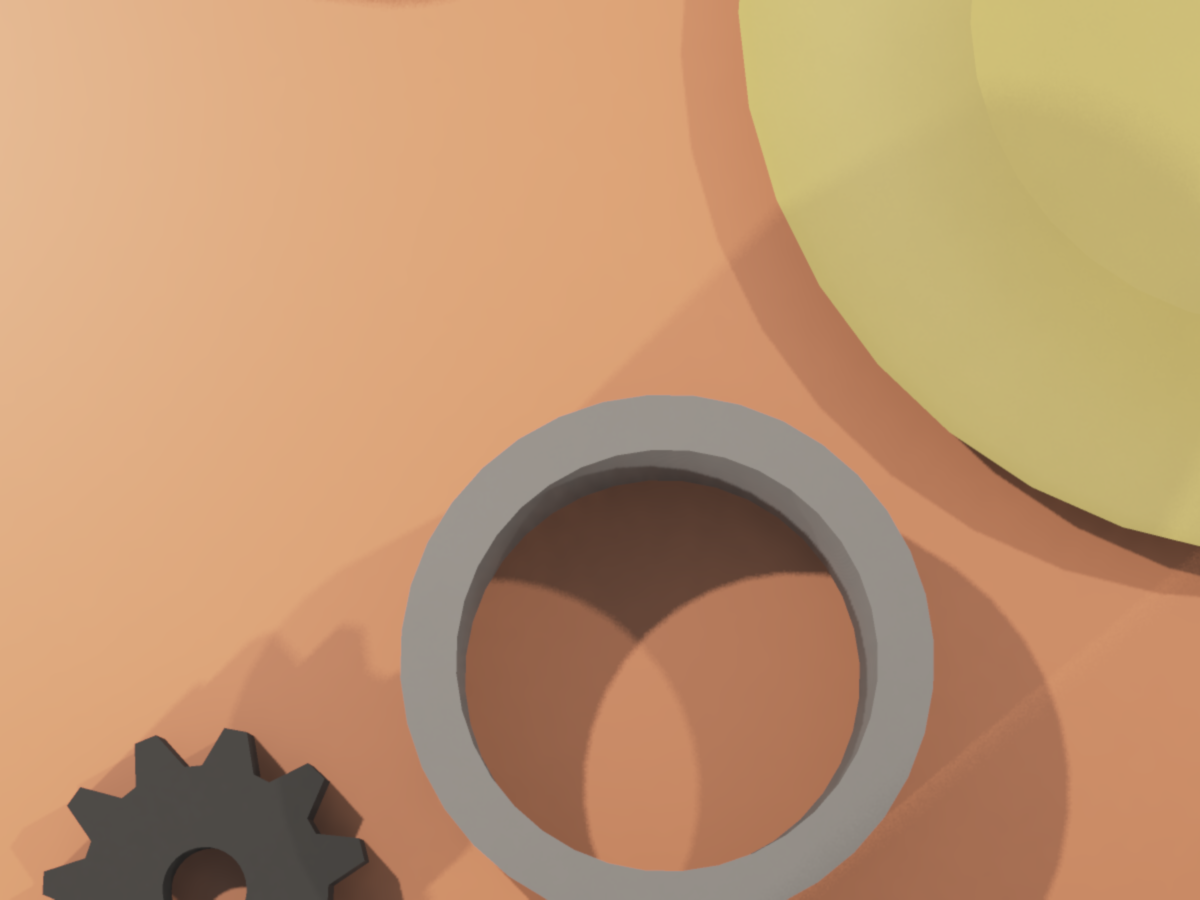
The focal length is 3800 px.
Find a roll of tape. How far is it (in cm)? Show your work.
Pixel: (735, 467)
Edges: (401, 647), (933, 647)
Span in pixels = 933 - 401 = 532 px
Real span ≈ 9.6 cm
Distance = focal length · real span / span in pixels = 3800 · 9.6 / 532 = 68.6 cm
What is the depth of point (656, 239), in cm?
74.2
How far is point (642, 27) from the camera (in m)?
0.747
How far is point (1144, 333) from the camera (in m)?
0.733
